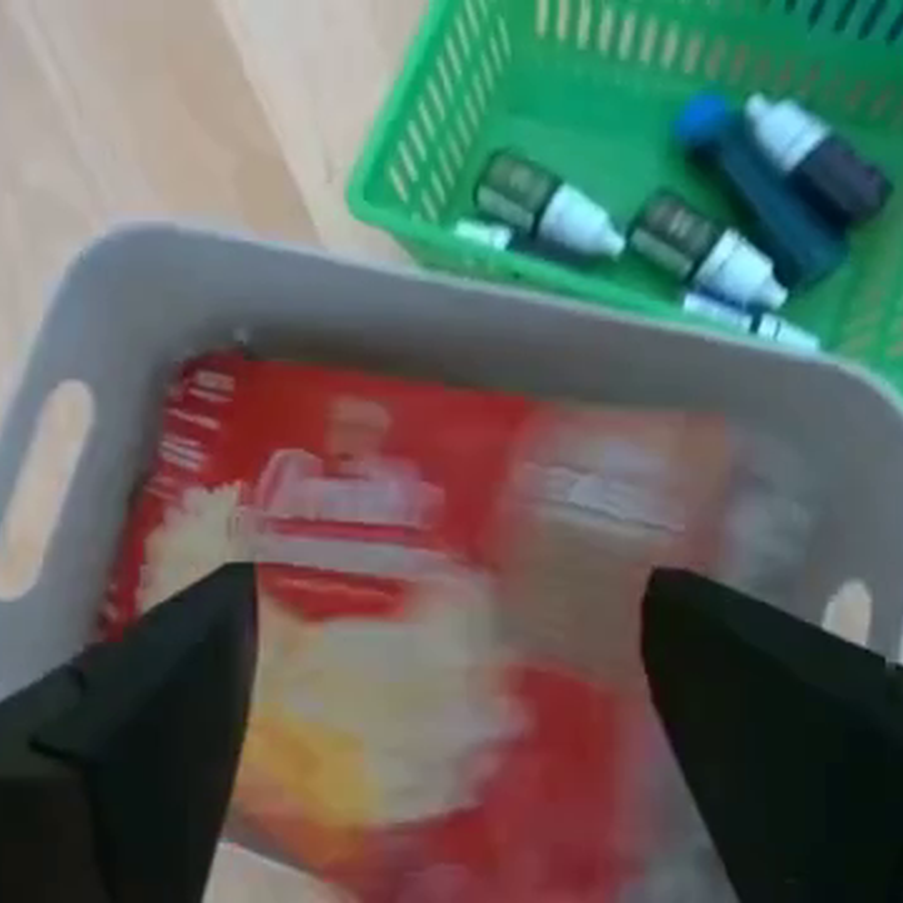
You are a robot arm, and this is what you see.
Can you confirm the green basket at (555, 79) lies to the right of the end effector?
A) Yes
B) No
Answer: A
What's the depth of the white bin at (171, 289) in this frame?
A) 6 cm
B) 11 cm
C) 20 cm
Answer: C
How far must the jaws travel forward to reach the level of the green basket?
A) 20 cm
B) 14 cm
C) 10 cm
D) 28 cm
Answer: A
